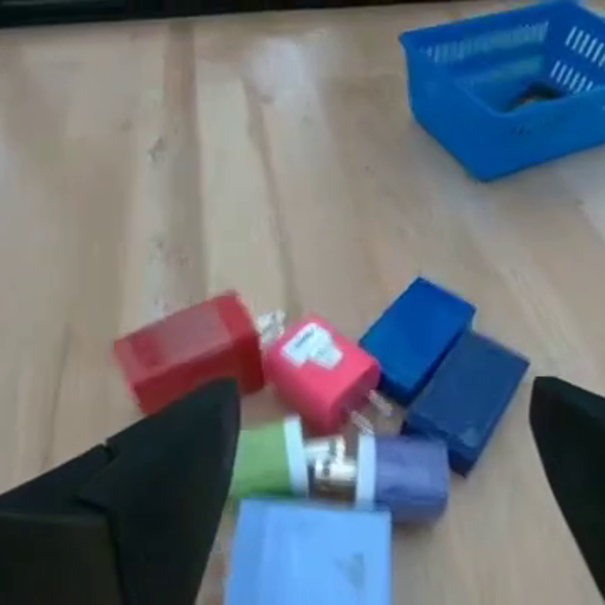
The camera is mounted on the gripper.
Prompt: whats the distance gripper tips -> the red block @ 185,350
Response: Around 4.9 inches.

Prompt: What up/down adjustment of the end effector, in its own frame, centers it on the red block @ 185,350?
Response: 1.4 inches down.

